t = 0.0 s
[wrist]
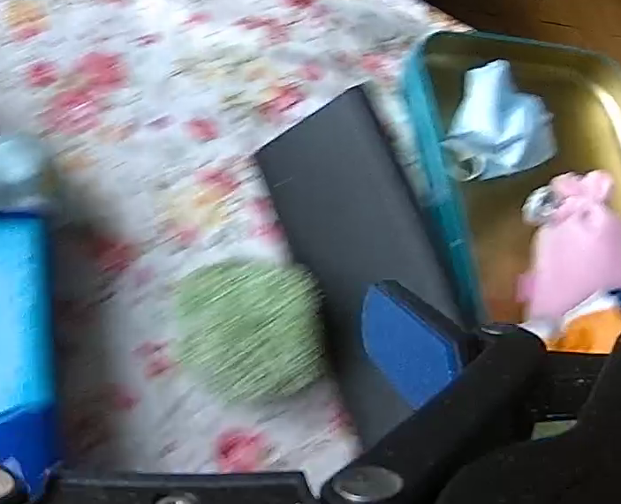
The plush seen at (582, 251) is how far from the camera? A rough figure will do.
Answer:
Approx. 14 in.
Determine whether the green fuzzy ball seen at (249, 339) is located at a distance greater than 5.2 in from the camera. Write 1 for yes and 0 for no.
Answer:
1
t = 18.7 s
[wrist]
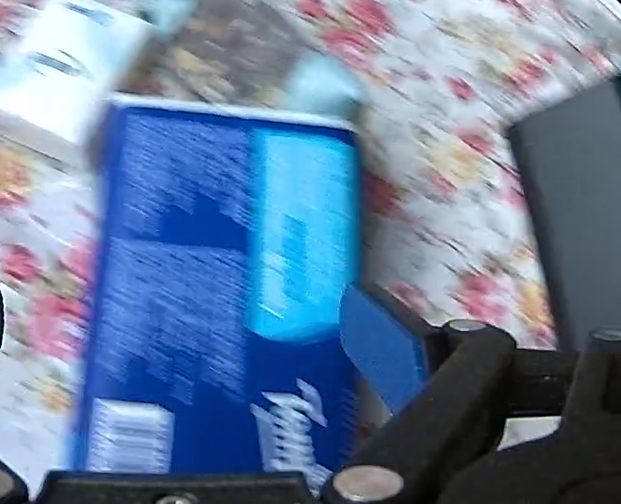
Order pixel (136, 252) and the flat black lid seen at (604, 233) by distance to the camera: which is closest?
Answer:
Pixel (136, 252).
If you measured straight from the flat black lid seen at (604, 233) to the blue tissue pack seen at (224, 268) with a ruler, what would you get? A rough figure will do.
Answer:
Approx. 7 in.
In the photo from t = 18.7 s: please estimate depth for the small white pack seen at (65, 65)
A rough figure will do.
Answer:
Approx. 10 in.
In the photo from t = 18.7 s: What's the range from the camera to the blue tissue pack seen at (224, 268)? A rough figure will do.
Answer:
Approx. 8 in.
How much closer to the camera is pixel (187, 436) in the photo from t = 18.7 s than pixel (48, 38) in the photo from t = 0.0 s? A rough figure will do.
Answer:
5 in.
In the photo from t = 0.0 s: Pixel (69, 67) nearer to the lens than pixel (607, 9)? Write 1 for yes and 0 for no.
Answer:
1
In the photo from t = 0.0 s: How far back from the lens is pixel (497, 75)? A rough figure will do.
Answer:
Approx. 15 in.
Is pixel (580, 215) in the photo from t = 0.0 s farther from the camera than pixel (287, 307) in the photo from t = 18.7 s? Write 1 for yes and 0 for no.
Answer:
1
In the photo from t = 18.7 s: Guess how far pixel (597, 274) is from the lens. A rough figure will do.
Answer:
Approx. 11 in.
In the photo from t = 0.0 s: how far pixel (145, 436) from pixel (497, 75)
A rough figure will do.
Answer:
Approx. 11 in.
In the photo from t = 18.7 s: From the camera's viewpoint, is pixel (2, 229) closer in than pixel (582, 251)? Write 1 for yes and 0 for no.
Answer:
1
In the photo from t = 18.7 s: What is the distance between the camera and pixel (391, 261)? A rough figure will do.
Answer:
Approx. 12 in.
